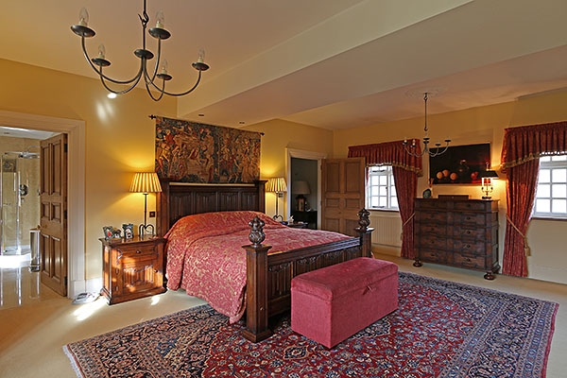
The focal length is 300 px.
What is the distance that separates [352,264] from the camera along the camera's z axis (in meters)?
3.20

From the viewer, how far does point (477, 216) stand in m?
4.54

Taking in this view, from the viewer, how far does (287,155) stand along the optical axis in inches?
232

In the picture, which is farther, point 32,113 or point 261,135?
point 261,135

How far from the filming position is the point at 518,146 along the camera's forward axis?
4465mm

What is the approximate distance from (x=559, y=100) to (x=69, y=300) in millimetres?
6914

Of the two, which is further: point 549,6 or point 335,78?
point 335,78

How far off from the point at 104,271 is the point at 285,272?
2.33m

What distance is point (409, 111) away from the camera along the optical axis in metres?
5.27

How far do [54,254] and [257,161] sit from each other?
322cm

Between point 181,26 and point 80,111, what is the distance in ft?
6.66

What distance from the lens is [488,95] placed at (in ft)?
14.2

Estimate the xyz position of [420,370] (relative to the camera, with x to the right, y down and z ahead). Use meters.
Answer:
(0.99, 1.32, 2.20)

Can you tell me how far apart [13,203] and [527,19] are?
27.7ft

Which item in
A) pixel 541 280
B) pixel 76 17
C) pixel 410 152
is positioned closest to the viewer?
pixel 76 17

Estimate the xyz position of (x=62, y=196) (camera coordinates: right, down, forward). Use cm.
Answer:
(-270, 9, 371)

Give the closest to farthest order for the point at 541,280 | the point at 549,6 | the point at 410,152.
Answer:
the point at 549,6, the point at 541,280, the point at 410,152

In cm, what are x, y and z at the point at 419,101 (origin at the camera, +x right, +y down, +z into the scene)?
(207, -133, 462)

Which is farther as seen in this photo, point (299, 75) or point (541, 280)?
point (541, 280)

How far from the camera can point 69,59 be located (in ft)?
10.7

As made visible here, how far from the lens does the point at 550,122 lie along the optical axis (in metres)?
4.27

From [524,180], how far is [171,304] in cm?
513

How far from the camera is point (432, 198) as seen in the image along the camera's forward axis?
5051 millimetres
